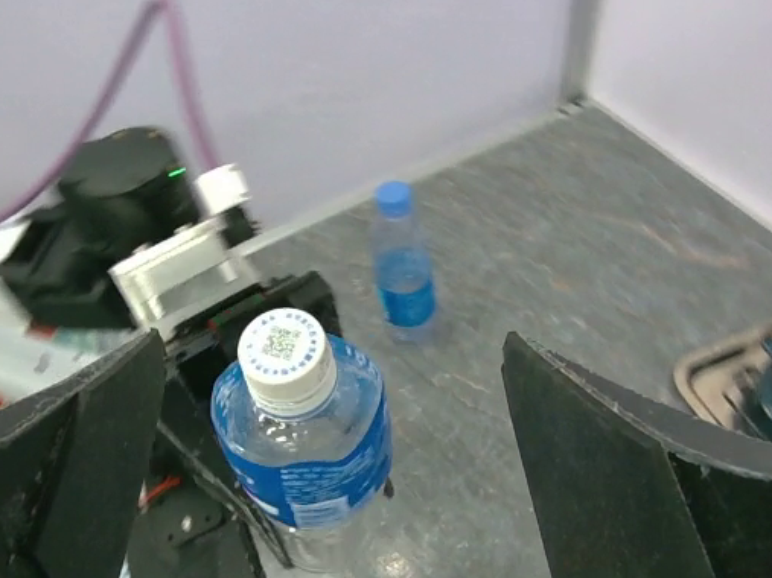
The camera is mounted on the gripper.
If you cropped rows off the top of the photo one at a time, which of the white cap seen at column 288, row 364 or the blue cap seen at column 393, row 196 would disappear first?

the blue cap

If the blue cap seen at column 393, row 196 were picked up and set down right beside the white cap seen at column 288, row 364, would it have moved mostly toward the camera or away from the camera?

toward the camera

